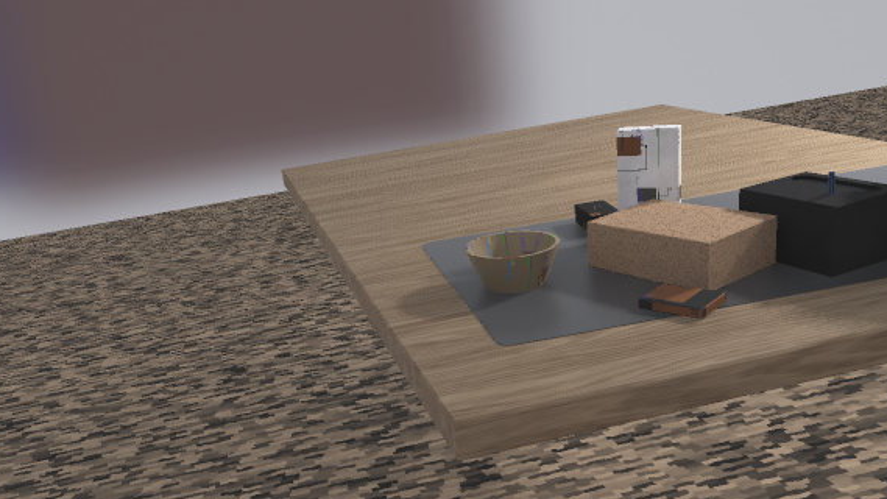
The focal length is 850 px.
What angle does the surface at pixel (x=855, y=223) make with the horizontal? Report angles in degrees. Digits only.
90

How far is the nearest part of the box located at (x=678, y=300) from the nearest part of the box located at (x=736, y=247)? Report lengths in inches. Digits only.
0.4

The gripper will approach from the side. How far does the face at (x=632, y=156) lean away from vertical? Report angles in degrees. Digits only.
0

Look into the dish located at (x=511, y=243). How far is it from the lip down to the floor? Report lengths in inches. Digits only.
1.2

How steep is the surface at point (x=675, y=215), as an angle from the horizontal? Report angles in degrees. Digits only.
0

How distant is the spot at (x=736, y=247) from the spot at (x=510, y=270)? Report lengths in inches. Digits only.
7.2

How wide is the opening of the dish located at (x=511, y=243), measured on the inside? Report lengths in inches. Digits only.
3.0

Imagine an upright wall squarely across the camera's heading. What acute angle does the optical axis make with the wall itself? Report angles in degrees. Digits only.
73

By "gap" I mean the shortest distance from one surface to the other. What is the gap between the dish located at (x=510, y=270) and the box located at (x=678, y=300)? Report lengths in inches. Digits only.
3.6

